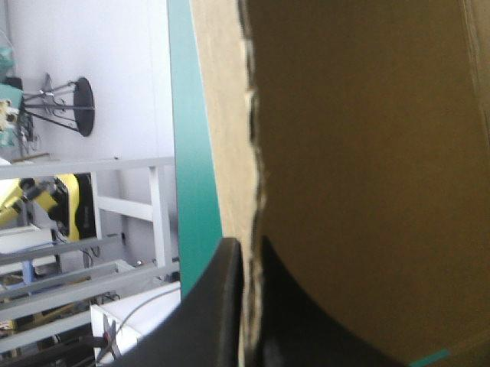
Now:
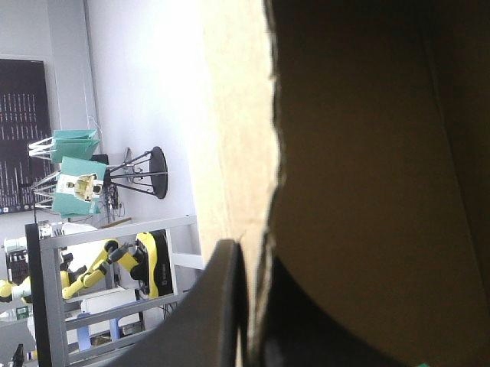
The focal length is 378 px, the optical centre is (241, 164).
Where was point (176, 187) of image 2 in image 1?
[104, 126]
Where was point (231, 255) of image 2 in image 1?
on the gripper
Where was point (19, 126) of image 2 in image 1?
out of view
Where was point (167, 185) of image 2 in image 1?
[93, 122]
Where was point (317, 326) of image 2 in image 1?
on the gripper
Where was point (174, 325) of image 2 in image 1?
on the gripper
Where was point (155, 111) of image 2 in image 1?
[84, 37]
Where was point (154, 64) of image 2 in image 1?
out of view
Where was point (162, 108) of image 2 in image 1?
[93, 35]
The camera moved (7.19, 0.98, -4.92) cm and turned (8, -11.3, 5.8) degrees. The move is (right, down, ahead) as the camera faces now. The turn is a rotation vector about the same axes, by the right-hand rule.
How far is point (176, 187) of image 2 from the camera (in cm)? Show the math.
Match in image 1: (104, 126)
Lens distortion: small
With the camera's turn undone = (104, 126) rotated by (-8, 11.3, -5.8) degrees = (184, 189)
Parallax in x = 184 − 176 = 8 px, too small to triangulate
Depth by eye ≈ 319.2 cm
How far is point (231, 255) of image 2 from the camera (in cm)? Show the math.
Match in image 1: it moves with the camera, so can't triangulate
Depth by eye ≈ 10.1 cm
